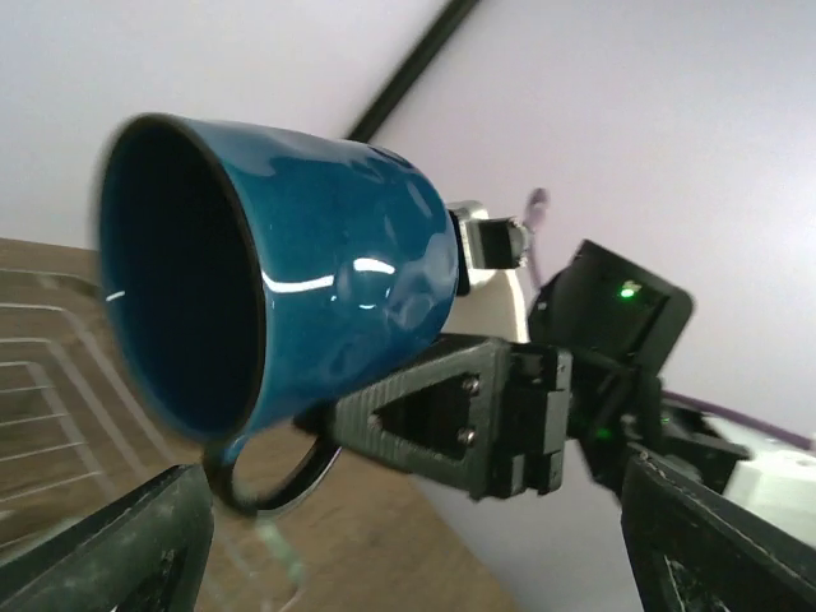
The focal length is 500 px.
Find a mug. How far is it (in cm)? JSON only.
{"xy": [278, 264], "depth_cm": 10.7}
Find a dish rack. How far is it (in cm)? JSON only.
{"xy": [80, 443], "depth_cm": 42.0}
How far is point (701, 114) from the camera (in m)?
0.662
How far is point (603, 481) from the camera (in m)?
0.278
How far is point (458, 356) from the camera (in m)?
0.199
